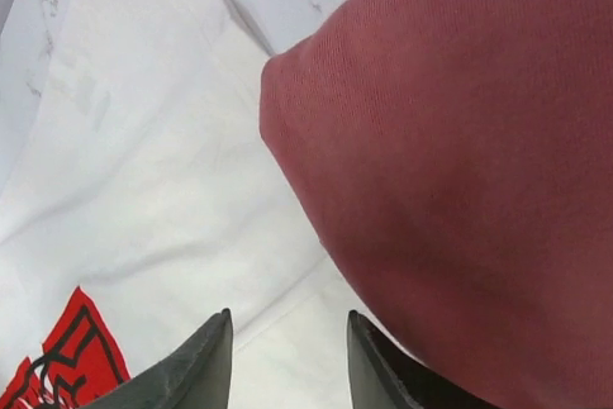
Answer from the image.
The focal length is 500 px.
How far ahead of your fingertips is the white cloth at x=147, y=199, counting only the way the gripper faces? about 13.9cm
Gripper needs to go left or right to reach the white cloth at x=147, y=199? left
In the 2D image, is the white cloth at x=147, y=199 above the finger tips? yes
